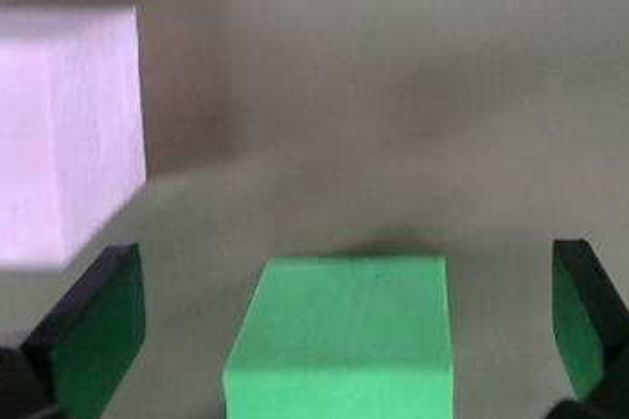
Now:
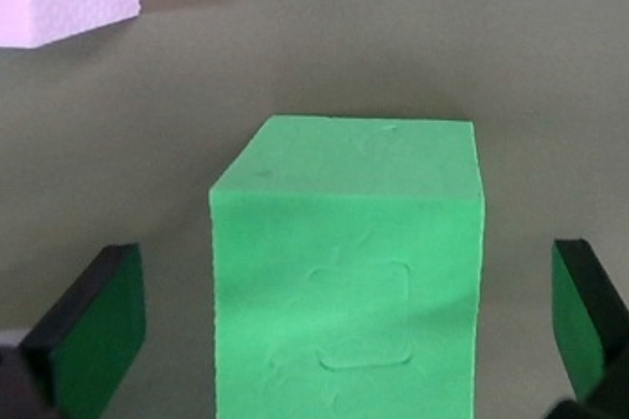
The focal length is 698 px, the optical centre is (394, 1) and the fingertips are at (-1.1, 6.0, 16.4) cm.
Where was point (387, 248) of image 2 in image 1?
[374, 412]
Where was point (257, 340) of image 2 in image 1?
out of view
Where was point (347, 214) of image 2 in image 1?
[339, 388]
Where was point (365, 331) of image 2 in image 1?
out of view
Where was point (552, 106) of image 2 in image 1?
[514, 240]
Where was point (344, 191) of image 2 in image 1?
[334, 364]
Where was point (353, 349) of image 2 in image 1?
out of view
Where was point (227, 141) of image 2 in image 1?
[231, 283]
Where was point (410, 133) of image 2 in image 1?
[390, 279]
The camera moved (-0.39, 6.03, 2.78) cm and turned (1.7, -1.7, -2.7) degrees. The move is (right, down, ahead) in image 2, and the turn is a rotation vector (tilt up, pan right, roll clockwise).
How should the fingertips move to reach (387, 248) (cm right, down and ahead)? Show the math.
Match in image 1: (374, 412)
Lens distortion: small
Corrected for the turn = (374, 412) rotated by (-1.7, 1.7, 2.7) degrees = (374, 439)
Disparity in y = 439 - 248 = 191 px
Pixels from centre = 439 - 1 = 438 px
Depth = (focal length × move down - pixels from centre × move ahead) / disparity = (698 × 6.03 - 438 × 2.78) / 191 = (4208.94 - 1217.64) / 191 = 2991.3 / 191 = 15.7 cm
Right of the camera = (x - centre x) × depth / focal length = (387 - 394) × 15.7 / 698 = -0.2 cm
Down from the camera = (y - centre y) × depth / focal length = (248 - 1) × 15.7 / 698 = 5.6 cm
From the fingertips = (right, down, depth) - fingertips = (-0.2, 5.6, 15.7) - (-1.1, 6.0, 16.4) = (0.9, -0.4, -0.7) cm
Between the fingers? yes
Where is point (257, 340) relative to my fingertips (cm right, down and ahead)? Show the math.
Match in image 1: out of view, so can't triangulate
Depth ≈ 15.8 cm
Right of the camera = (x - centre x) × depth / focal length = (257 - 394) × 15.8 / 698 = -3.1 cm
Down from the camera = (y - centre y) × depth / focal length = (340 - 1) × 15.8 / 698 = 7.7 cm
From the fingertips = (right, down, depth) - fingertips = (-3.1, 7.7, 15.8) - (-1.1, 6.0, 16.4) = (-2.0, 1.7, -0.6) cm
Between the fingers? maybe
